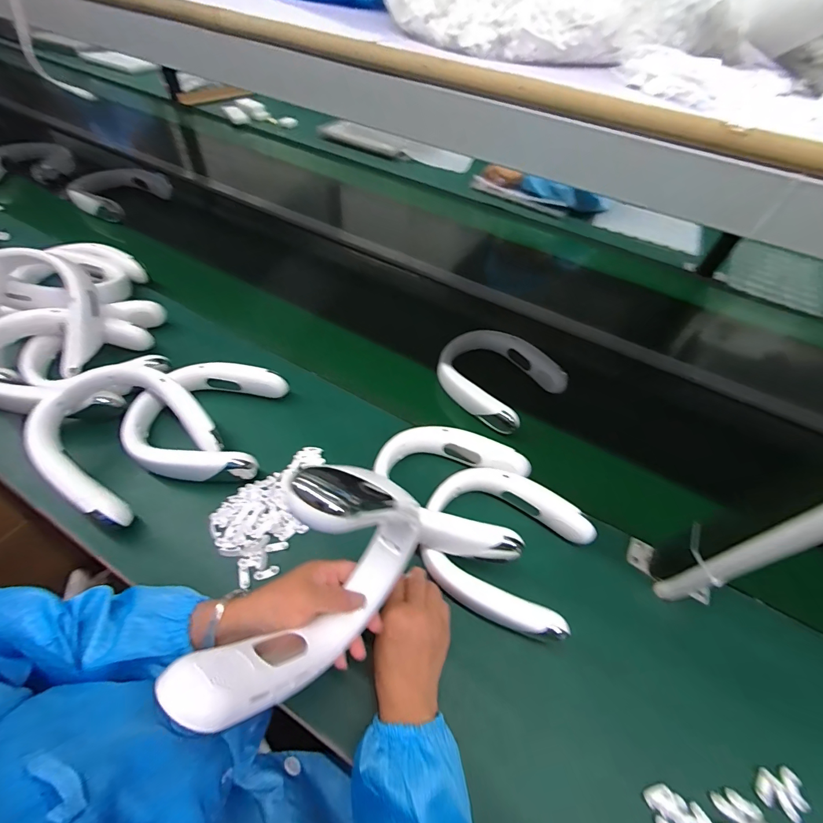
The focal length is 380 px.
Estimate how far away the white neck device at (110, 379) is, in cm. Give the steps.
Endpoints: (56, 491), (179, 384)
Physical span ≈ 22.1 cm
Apparent span = √((179 − 56)² + (491 − 384)²) = 163 px
Distance from the camera = focal length × physical span / apparent span = 380 × 22.1 / 163 = 51.5 cm
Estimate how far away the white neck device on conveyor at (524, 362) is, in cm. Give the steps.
Endpoints: (438, 357), (519, 425)
Physical span ≈ 20.2 cm
Apparent span = √((519 − 438)² + (425 − 357)²) = 106 px
Distance from the camera = focal length × physical span / apparent span = 380 × 20.2 / 106 = 72.4 cm
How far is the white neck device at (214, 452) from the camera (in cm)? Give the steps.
Endpoints: (134, 398), (284, 397)
Physical span ≈ 22.3 cm
Apparent span = √((284 − 134)² + (398 − 397)²) = 150 px
Distance from the camera = focal length × physical span / apparent span = 380 × 22.3 / 150 = 56.5 cm
